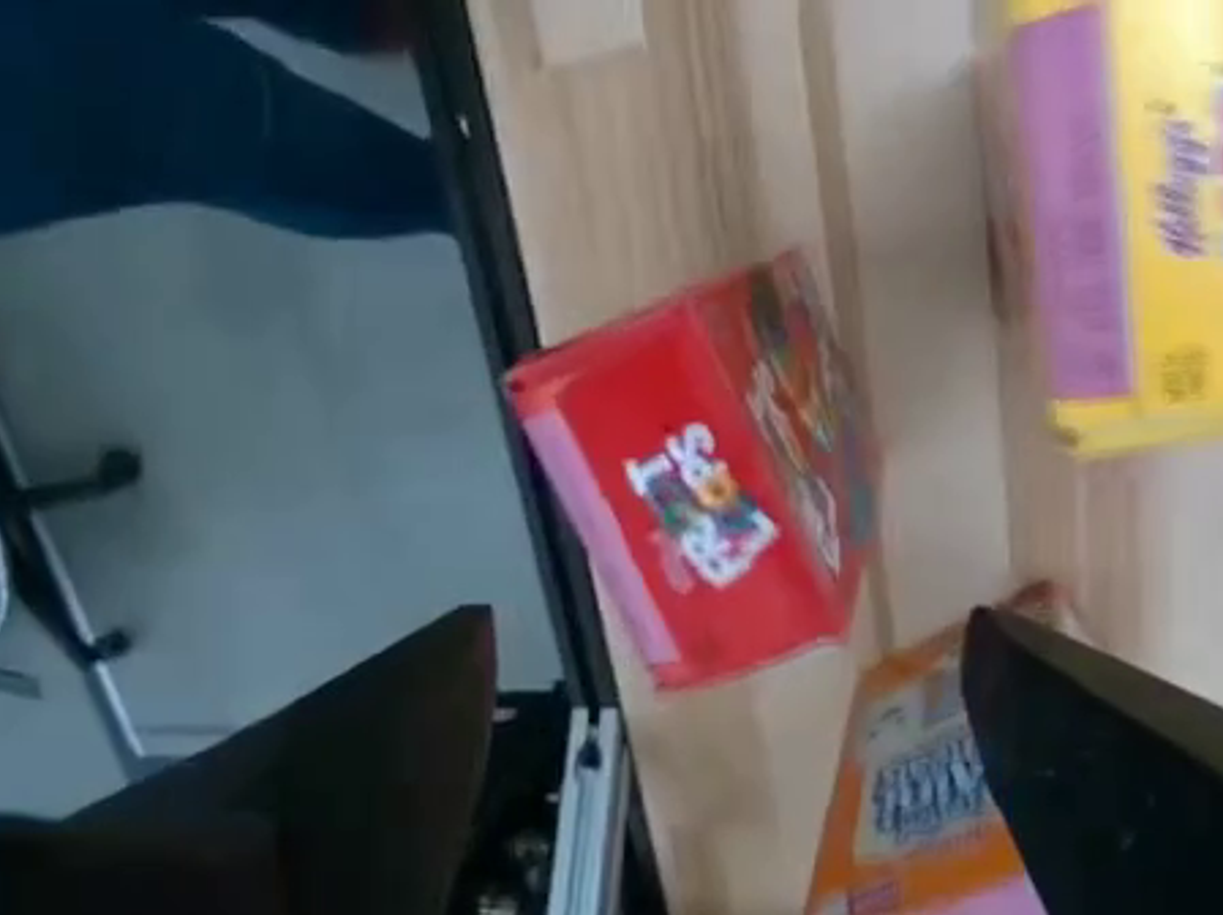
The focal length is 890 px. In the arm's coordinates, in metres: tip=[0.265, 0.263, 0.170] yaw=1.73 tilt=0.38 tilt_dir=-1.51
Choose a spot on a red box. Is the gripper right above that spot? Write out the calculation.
Red box: pixel (698, 477)
Going straight down, the gripper lands at: (818, 515)
Gap right in the image: about -0.019 m
Gap up in the image: about 0.007 m
Image right, in the arm's axes = (cos(yaw), sin(yaw)) = (cos(1.73), sin(1.73)) = (-0.159, 0.987)
Image up, in the arm's axes = (-sin(yaw), cos(yaw)) = (-0.987, -0.159)
Move = gap right * image right + gap up * image up = -0.019 * (-0.159, 0.987) + 0.007 * (-0.987, -0.159) = (-0.004, -0.020) m
Goal = tip + move = (0.265, 0.263) + (-0.004, -0.020) = (0.261, 0.243) m
Distance to move = sqrt((-0.004)^2 + (-0.020)^2) = 0.02040 m
Lined up (within 0.02 m)? 0.02040 >= 0.02, so no
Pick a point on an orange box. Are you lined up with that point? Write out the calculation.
Orange box: pixel (930, 815)
Going straight down, the gripper lands at: (818, 515)
Gap right in the image: about 0.024 m
Gap up in the image: about -0.081 m
Image right, in the arm's axes = (cos(yaw), sin(yaw)) = (cos(1.73), sin(1.73)) = (-0.159, 0.987)
Image up, in the arm's axes = (-sin(yaw), cos(yaw)) = (-0.987, -0.159)
Move = gap right * image right + gap up * image up = 0.024 * (-0.159, 0.987) + (-0.081) * (-0.987, -0.159) = (0.076, 0.037) m
Goal = tip + move = (0.265, 0.263) + (0.076, 0.037) = (0.341, 0.300) m
Distance to move = sqrt(0.076^2 + 0.037^2) = 0.085 m
Lined up (within 0.02 m)? 0.085 >= 0.02, so no
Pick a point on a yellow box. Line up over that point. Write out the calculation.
Yellow box: pixel (1188, 221)
Going straight down, the gripper lands at: (818, 515)
Gap right in the image: about 0.049 m
Gap up in the image: about 0.050 m
Image right, in the arm's axes = (cos(yaw), sin(yaw)) = (cos(1.73), sin(1.73)) = (-0.159, 0.987)
Image up, in the arm's axes = (-sin(yaw), cos(yaw)) = (-0.987, -0.159)
Move = gap right * image right + gap up * image up = 0.049 * (-0.159, 0.987) + 0.050 * (-0.987, -0.159) = (-0.057, 0.040) m
Goal = tip + move = (0.265, 0.263) + (-0.057, 0.040) = (0.208, 0.303) m
Distance to move = sqrt((-0.057)^2 + 0.040^2) = 0.070 m
Lined up before the move (within 0.02 m)? 0.070 >= 0.02, so no
